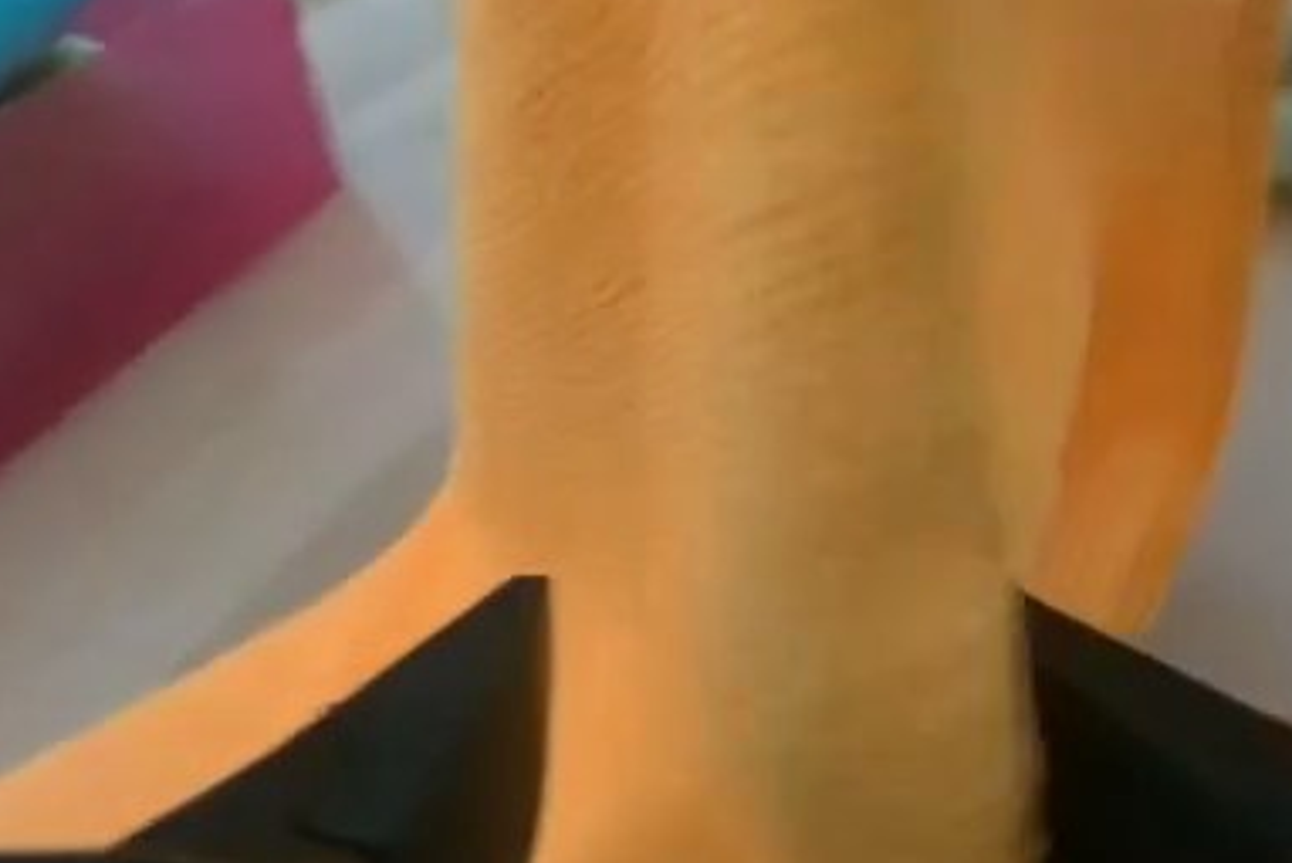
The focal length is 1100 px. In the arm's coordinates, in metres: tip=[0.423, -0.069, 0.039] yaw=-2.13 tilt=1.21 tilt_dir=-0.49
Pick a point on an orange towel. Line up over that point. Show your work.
Orange towel: pixel (782, 671)
Going straight down, the gripper lands at: (756, 630)
Offset right in the image ≈ 0.003 m
Offset up in the image ≈ -0.015 m
Image right, in the arm's axes = (cos(yaw), sin(yaw)) = (cos(-2.13), sin(-2.13)) = (-0.531, -0.848)
Image up, in the arm's axes = (-sin(yaw), cos(yaw)) = (0.848, -0.531)
Move = offset right × image right + offset up × image up = 0.003 × (-0.531, -0.848) + (-0.015) × (0.848, -0.531) = (-0.014, 0.005) m
Goal = tip + move = (0.423, -0.069) + (-0.014, 0.005) = (0.409, -0.064) m
Length of the move = √((-0.014)² + 0.005²) = 0.015 m
Lined up before the move (within 0.02 m)? 0.015 < 0.02, so yes
